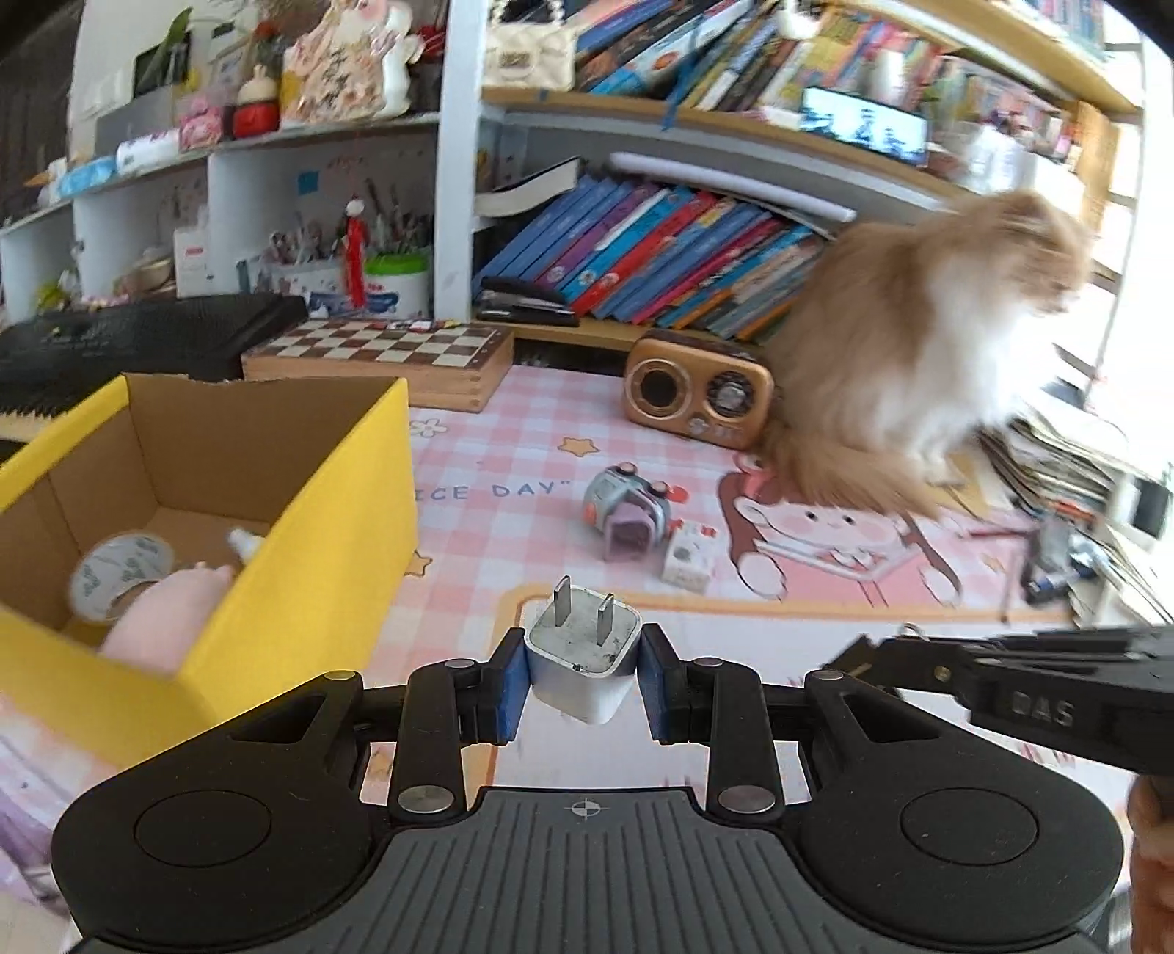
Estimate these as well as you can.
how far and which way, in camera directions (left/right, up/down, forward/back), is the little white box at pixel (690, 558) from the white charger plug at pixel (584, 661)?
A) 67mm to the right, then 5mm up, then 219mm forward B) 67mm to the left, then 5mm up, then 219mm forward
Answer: A) 67mm to the right, then 5mm up, then 219mm forward
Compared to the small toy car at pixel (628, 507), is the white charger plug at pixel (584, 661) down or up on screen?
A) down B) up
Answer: A) down
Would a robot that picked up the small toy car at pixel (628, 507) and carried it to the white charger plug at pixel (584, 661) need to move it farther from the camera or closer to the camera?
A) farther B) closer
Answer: B) closer
